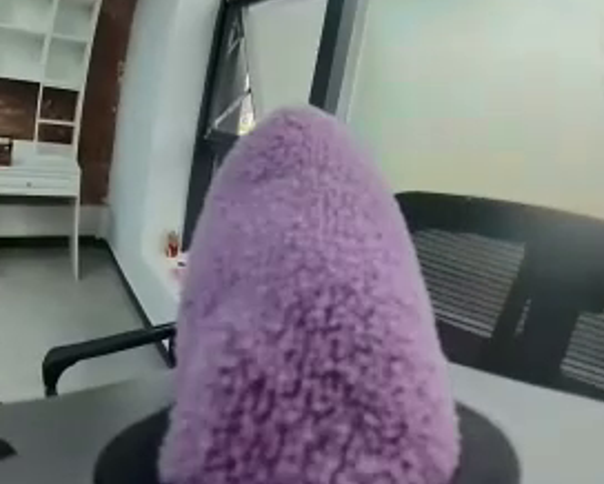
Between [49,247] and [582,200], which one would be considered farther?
[49,247]

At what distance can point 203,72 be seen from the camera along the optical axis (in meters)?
1.690

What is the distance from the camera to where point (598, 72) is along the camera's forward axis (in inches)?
22.18

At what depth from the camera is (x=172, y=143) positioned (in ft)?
5.701

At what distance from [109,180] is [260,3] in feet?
6.284

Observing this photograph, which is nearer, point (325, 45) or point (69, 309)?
point (325, 45)

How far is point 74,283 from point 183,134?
130.2 centimetres

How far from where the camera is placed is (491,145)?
80.7cm

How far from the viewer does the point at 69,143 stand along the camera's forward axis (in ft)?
7.199

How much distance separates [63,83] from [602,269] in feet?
9.179

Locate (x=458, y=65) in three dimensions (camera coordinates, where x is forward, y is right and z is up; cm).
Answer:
(82.8, 46.1, 50.4)

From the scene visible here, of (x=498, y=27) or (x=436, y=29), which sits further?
(x=436, y=29)

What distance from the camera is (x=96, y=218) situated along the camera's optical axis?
2.632m

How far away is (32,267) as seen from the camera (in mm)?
2085

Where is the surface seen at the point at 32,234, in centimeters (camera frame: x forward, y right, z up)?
(230.1, -214.8, -1.7)

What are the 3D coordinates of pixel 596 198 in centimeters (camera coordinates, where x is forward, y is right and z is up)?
(63.4, 69.8, 7.5)

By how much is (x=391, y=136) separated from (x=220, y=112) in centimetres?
114.1

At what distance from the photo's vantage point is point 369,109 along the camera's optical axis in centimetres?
109.2

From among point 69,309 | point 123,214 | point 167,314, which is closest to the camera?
point 167,314

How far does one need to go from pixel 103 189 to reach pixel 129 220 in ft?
2.928

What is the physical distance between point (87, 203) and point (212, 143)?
61.27 inches

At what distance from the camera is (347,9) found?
981 millimetres

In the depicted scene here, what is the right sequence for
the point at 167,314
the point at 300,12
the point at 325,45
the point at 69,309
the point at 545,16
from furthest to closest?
the point at 69,309 > the point at 167,314 > the point at 300,12 > the point at 325,45 > the point at 545,16
